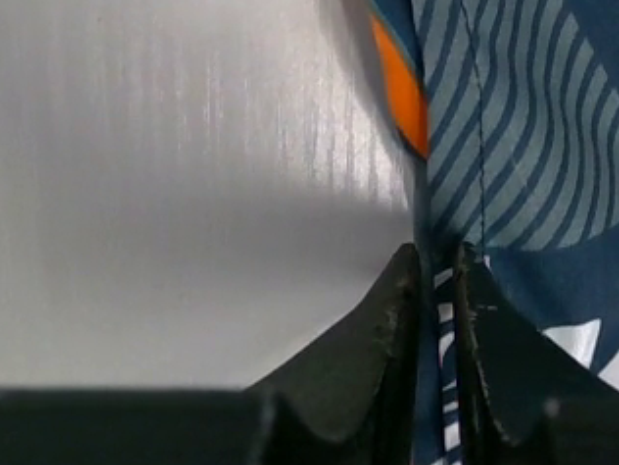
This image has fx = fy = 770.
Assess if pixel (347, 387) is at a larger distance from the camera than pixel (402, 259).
Nope
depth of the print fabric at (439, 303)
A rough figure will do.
15 centimetres
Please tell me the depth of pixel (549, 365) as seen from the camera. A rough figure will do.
9 centimetres
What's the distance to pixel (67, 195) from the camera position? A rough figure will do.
13 centimetres
